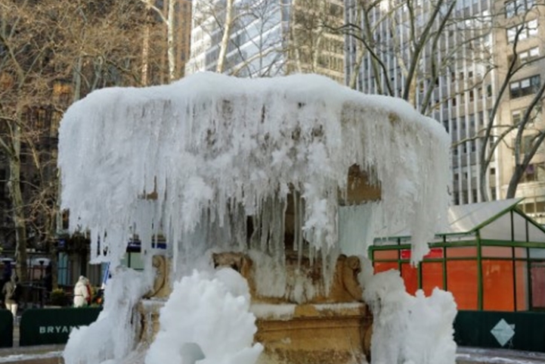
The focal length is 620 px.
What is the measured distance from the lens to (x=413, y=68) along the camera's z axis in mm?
20614

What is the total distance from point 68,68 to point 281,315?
69.1 ft

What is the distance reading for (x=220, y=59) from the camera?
22.1 meters

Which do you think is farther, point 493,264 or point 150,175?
point 493,264

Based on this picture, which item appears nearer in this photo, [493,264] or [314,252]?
[314,252]

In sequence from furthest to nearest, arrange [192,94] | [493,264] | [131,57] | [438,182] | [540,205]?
[540,205] → [131,57] → [493,264] → [438,182] → [192,94]

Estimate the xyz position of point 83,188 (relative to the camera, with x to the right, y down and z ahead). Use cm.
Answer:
(-199, 7, 663)

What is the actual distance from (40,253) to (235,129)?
41.6 meters

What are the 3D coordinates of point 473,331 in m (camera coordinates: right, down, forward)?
(4.58, 3.39, 13.96)

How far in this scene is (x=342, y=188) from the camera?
6.03 metres

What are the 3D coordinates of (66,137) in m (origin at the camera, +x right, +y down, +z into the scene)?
(-2.21, -0.48, 6.78)

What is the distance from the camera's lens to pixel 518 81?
179 feet

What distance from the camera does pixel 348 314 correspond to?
264 inches

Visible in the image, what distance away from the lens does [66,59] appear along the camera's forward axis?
876 inches

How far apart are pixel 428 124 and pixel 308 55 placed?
20392mm

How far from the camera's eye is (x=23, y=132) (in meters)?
23.7

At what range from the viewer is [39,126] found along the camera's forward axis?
33687 mm

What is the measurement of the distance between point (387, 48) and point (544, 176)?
3209 centimetres

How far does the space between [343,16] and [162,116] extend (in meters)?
26.0

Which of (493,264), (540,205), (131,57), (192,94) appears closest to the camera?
(192,94)

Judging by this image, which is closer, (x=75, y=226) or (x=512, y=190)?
(x=75, y=226)

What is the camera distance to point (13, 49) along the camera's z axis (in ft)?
78.3

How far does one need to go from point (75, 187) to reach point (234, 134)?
6.56 feet
